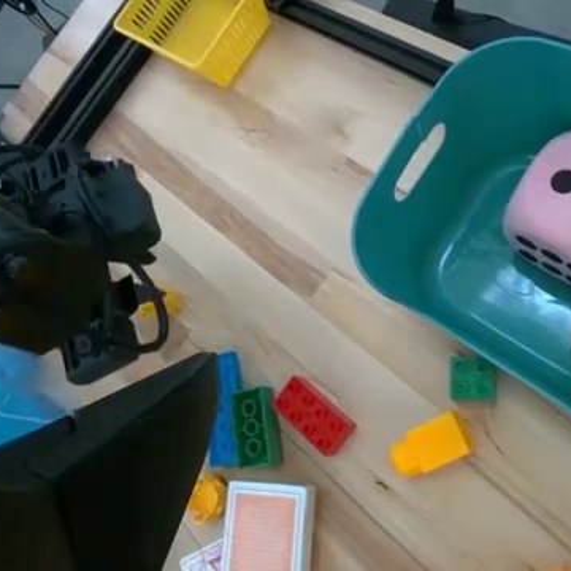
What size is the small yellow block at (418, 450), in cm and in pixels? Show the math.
Physical size ≈ 6.0 cm
Edge pixels: (392, 462), (466, 429)
Apparent size = √((466 − 392)² + (462 − 429)²) = 81 px
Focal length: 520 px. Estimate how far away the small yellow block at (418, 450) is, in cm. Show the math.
Depth = focal length × physical size ÷ apparent size = 520 × 6.0 ÷ 81 = 38.5 cm
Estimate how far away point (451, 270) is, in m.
0.422
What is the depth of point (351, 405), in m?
0.425
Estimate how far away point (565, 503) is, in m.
0.354
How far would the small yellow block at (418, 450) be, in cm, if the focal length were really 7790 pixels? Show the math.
Depth = focal length × physical size ÷ apparent size = 7790 × 6.0 ÷ 81 = 577.0 cm
